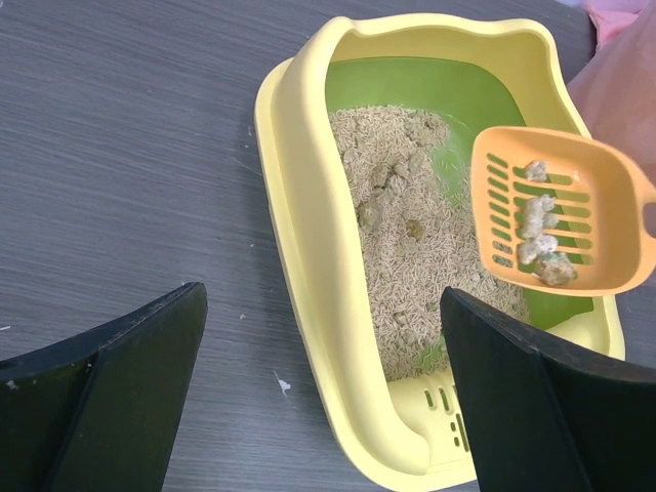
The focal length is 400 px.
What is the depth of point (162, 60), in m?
0.39
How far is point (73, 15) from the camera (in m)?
0.38
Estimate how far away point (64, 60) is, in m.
0.37
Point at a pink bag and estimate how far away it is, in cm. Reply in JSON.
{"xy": [613, 91], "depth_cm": 37.4}
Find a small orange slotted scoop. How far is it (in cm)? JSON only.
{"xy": [588, 200], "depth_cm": 26.3}
